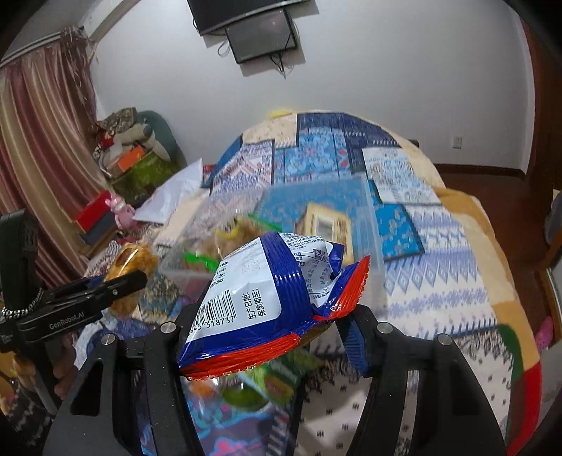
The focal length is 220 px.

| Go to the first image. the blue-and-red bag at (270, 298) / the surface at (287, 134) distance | 56.6 centimeters |
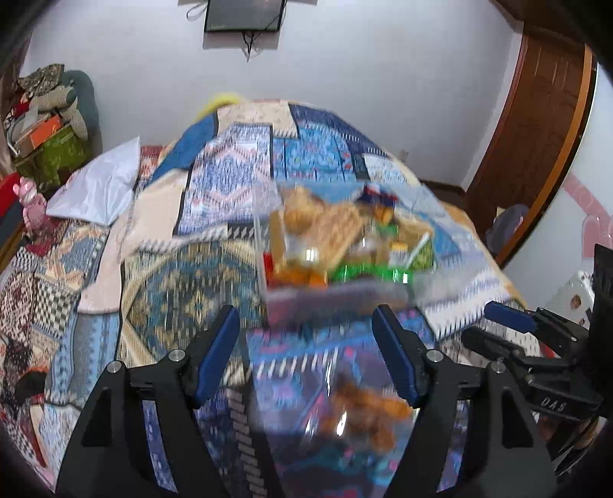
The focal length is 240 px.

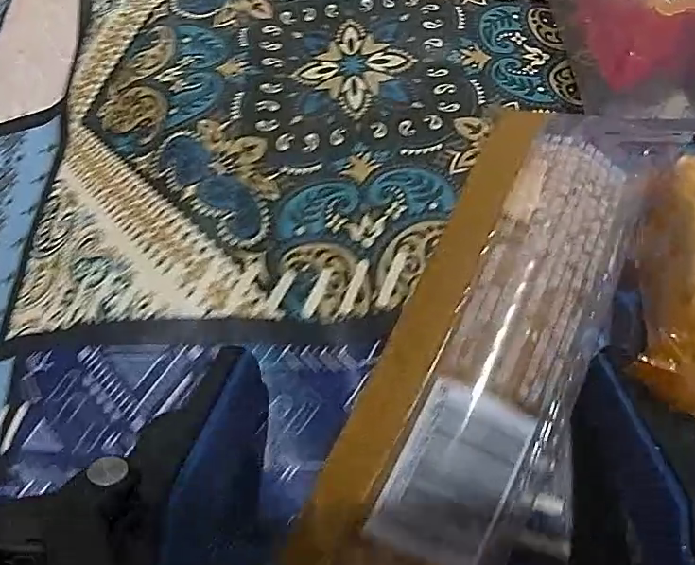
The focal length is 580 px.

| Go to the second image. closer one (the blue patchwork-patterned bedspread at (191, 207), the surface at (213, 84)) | the blue patchwork-patterned bedspread at (191, 207) |
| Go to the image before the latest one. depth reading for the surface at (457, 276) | 28.3 centimeters |
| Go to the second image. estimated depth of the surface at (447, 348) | 21.6 centimeters |
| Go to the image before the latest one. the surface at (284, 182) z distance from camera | 27.4 centimeters |
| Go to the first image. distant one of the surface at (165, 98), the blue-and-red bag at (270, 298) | the surface at (165, 98) |
